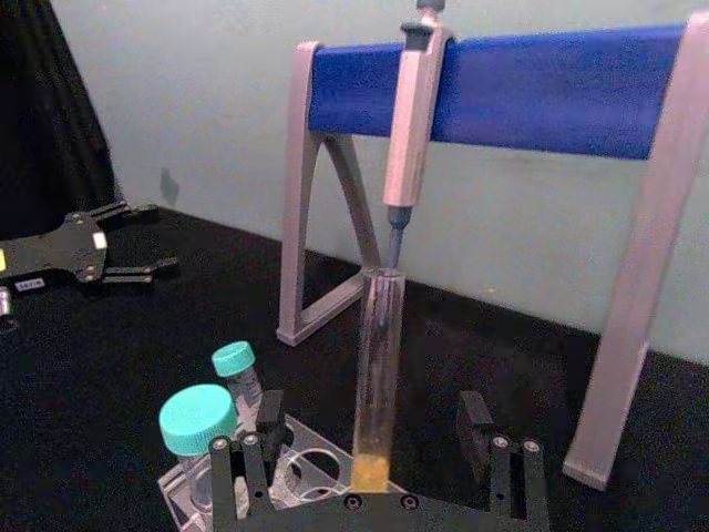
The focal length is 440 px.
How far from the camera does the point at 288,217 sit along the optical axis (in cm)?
40.9

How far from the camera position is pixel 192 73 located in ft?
2.119

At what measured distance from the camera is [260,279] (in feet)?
1.877

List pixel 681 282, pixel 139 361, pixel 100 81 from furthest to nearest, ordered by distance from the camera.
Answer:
1. pixel 100 81
2. pixel 139 361
3. pixel 681 282

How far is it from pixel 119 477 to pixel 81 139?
785 millimetres

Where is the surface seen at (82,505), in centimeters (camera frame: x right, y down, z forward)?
(-18.6, 16.6, 29.9)

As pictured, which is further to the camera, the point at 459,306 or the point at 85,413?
the point at 459,306

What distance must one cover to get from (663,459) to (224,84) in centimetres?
63.8

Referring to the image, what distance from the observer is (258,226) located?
706 mm

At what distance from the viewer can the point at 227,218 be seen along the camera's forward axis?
2.460 feet

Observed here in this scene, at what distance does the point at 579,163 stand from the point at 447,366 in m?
0.213

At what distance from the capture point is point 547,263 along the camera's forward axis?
0.430m

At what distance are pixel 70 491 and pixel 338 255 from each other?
15.65 inches

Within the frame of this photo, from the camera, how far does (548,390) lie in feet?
1.188

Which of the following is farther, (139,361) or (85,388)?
(139,361)

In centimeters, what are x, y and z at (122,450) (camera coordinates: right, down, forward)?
(-18.0, 14.5, 34.0)

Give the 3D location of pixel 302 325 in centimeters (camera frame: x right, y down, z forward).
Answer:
(-5.0, 6.1, 45.0)

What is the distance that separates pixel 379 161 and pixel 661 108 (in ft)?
1.027

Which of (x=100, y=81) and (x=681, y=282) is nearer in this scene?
(x=681, y=282)

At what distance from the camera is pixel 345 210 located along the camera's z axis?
57.5 centimetres

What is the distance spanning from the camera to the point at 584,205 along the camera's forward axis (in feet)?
1.271

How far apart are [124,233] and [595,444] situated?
0.756 metres

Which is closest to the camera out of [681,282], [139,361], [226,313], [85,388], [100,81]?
[681,282]
